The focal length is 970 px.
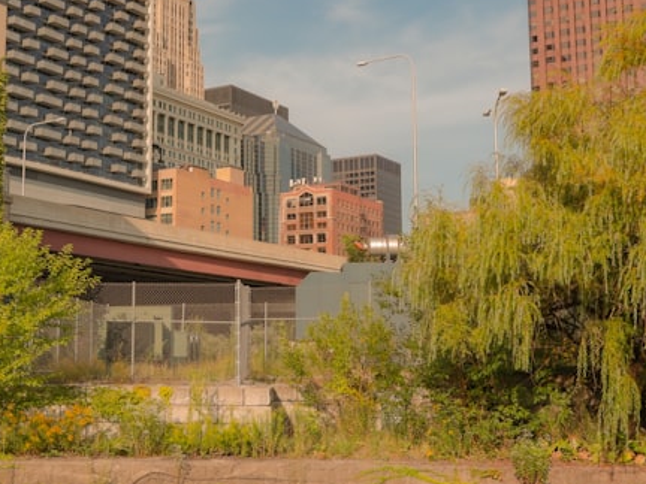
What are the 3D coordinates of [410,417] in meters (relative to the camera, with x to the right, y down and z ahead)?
(1.84, 3.81, 21.60)

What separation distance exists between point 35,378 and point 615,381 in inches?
491

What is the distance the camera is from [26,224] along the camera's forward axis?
38749 mm

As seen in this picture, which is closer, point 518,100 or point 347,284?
point 518,100

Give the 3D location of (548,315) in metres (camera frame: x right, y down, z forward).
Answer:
(4.53, 1.50, 20.64)

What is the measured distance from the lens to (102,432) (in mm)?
21723

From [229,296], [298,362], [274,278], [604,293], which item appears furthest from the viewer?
[274,278]

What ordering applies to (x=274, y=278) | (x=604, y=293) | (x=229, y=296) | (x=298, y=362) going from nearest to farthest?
(x=604, y=293)
(x=298, y=362)
(x=229, y=296)
(x=274, y=278)

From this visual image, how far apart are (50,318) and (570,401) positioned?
1152cm

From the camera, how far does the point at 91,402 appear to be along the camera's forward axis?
22.7 metres

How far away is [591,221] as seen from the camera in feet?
62.6

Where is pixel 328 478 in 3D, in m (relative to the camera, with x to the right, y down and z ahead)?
(0.06, 4.74, 19.73)

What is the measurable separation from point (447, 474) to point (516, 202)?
5537mm

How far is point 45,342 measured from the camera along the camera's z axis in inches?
839

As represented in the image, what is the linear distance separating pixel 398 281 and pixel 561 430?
179 inches

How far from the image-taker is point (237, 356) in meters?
24.5

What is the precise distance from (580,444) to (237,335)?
28.0 feet

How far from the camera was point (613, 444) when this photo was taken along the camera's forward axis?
19.9 meters

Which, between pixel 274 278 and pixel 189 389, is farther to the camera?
pixel 274 278

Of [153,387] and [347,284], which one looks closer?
[153,387]

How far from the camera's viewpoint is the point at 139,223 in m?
45.6

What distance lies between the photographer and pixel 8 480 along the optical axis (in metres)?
19.4

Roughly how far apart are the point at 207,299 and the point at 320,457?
31.5 m
